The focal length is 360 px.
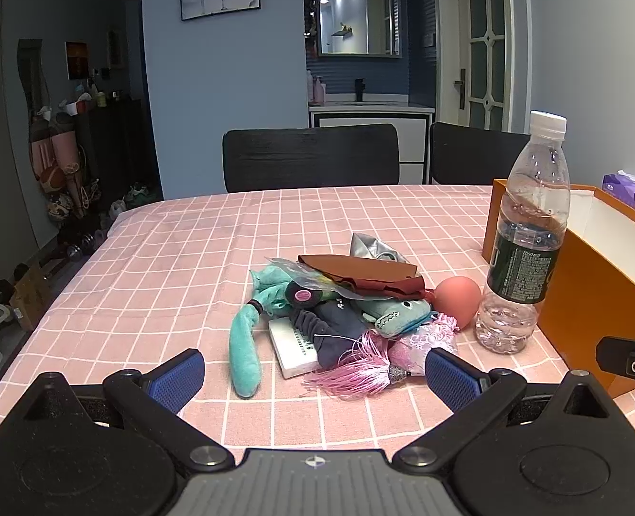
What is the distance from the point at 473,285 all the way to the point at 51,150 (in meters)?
3.128

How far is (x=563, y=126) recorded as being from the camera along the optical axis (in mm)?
220

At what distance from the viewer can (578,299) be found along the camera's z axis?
274mm

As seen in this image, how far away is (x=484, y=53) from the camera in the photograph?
153.8cm

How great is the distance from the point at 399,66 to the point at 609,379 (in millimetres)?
2649

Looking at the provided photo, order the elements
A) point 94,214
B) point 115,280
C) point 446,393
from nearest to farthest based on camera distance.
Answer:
point 446,393 → point 115,280 → point 94,214

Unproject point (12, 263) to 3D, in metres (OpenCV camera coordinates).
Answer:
(-2.117, 0.023, 1.812)

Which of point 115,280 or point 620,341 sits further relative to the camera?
point 115,280

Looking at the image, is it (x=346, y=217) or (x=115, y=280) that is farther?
(x=346, y=217)

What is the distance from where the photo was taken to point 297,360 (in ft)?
0.998

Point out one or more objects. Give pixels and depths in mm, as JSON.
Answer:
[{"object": "teal plush", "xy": [246, 349], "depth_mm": 291}, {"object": "bottle", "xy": [526, 244], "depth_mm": 259}, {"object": "pink checked cloth", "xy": [169, 258], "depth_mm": 512}, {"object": "peach ball", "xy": [459, 299], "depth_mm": 337}, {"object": "pink tasselled pouch", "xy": [413, 345], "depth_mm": 296}]

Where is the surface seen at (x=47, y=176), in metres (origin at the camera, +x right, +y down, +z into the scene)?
(-2.084, -0.644, 2.136)

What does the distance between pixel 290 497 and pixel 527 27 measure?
1.574 metres

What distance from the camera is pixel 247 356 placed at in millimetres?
288

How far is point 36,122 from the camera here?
2084 millimetres

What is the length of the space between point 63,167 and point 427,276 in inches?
115.02

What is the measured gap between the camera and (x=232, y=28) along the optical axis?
64.88 inches

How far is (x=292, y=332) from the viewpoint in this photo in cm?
33.9
